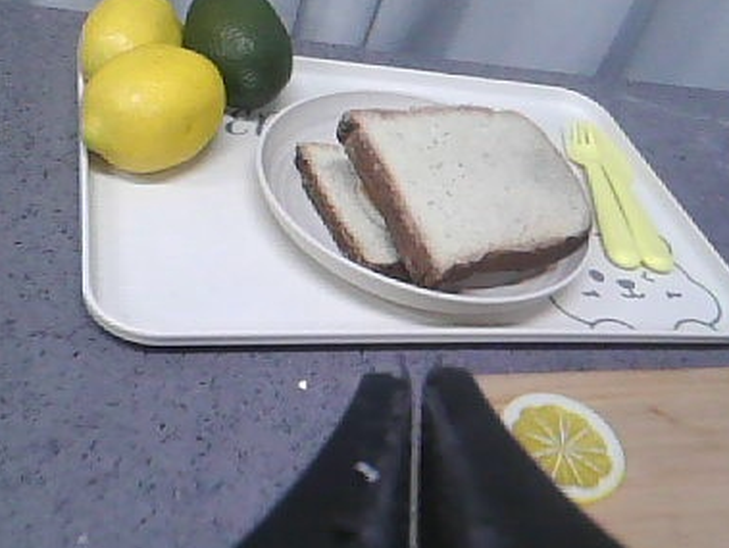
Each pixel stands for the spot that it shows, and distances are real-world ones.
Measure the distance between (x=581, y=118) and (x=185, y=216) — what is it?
1.089ft

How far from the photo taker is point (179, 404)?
411 mm

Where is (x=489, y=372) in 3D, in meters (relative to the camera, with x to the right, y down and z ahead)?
(0.062, 0.049, 0.469)

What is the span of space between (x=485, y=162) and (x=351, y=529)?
0.448 meters

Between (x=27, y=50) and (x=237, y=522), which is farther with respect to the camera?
(x=27, y=50)

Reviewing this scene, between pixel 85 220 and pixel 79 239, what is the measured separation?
1.8 centimetres

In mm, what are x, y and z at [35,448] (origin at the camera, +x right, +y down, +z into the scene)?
(-127, 67, 379)

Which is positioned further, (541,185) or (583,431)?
(541,185)

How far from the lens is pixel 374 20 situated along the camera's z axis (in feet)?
2.335

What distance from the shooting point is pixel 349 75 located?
2.155ft

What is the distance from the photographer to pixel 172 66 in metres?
0.497

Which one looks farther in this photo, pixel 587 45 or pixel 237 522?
pixel 587 45

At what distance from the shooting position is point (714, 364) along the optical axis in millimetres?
516

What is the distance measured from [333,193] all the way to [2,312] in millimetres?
176

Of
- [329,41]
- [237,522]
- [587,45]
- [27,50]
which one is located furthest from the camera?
[587,45]

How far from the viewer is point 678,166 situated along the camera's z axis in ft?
2.266

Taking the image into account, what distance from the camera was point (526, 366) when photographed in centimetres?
47.9

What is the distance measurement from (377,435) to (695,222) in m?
0.577

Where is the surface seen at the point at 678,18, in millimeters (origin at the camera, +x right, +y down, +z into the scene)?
(275, -224, 804)

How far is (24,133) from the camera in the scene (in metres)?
0.527

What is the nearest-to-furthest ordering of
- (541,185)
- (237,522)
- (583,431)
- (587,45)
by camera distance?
(237,522), (583,431), (541,185), (587,45)

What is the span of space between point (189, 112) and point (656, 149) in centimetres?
37.6

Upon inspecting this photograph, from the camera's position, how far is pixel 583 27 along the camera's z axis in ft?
2.550
